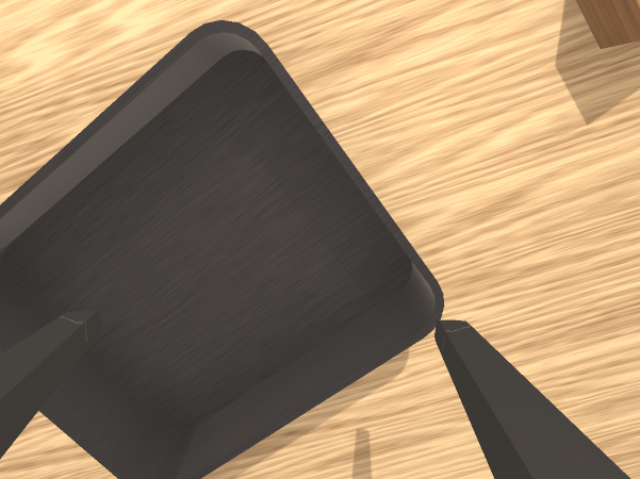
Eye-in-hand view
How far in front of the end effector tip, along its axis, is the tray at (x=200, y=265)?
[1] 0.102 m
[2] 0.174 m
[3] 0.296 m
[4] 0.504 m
[1] 0.102 m
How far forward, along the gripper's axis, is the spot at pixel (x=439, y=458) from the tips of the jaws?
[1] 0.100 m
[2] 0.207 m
[1] 0.100 m
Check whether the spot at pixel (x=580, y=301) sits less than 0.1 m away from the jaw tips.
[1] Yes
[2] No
[2] No
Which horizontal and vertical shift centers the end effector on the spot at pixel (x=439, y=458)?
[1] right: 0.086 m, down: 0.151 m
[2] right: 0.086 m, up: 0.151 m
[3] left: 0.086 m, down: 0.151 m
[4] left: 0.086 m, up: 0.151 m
[1] right: 0.086 m, down: 0.151 m
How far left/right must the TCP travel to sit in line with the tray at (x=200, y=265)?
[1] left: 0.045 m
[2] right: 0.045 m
[1] left: 0.045 m
